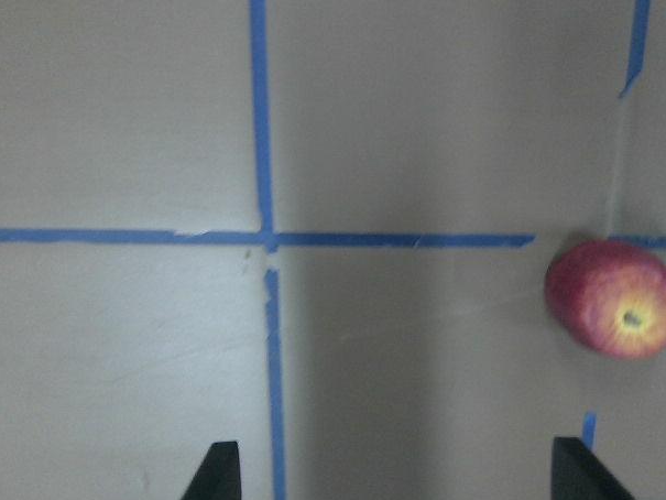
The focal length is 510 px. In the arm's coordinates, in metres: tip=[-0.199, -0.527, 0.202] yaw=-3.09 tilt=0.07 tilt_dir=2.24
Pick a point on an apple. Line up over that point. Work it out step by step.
Apple: pixel (618, 300)
Where the gripper would land: (360, 298)
Offset right in the image ≈ 0.151 m
Offset up in the image ≈ 0.009 m
Image right, in the arm's axes = (cos(yaw), sin(yaw)) = (cos(-3.09), sin(-3.09)) = (-0.999, -0.052)
Image up, in the arm's axes = (-sin(yaw), cos(yaw)) = (0.052, -0.999)
Move = offset right × image right + offset up × image up = 0.151 × (-0.999, -0.052) + 0.009 × (0.052, -0.999) = (-0.150, -0.017) m
New position = tip + move = (-0.199, -0.527) + (-0.150, -0.017) = (-0.349, -0.544) m
Length of the move = √((-0.150)² + (-0.017)²) = 0.151 m
Already lined up (within 0.02 m)? 0.151 ≥ 0.02, so no
